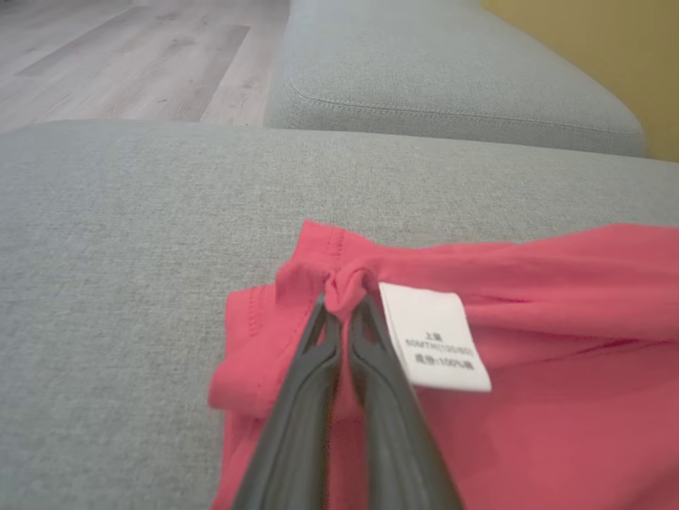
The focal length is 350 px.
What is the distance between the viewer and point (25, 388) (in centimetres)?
11.3

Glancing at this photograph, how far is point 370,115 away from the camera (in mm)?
431

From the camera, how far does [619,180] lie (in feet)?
0.84

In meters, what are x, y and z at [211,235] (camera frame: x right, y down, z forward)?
(-0.063, -0.010, 0.172)

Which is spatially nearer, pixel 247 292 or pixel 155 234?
pixel 247 292

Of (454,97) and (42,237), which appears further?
(454,97)

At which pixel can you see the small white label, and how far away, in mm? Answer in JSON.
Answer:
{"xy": [436, 338], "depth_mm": 91}

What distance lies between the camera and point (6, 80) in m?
1.17

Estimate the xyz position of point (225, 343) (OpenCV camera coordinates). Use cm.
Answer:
(-4.3, 3.3, 12.9)

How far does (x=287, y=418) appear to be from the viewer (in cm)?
6.3

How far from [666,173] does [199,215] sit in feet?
1.19

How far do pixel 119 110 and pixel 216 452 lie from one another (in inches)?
50.05

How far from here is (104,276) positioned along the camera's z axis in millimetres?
149

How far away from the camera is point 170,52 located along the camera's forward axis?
150.1cm

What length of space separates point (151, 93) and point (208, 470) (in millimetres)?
1381

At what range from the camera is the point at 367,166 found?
239mm

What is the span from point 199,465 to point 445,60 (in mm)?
551

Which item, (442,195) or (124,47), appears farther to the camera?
(124,47)
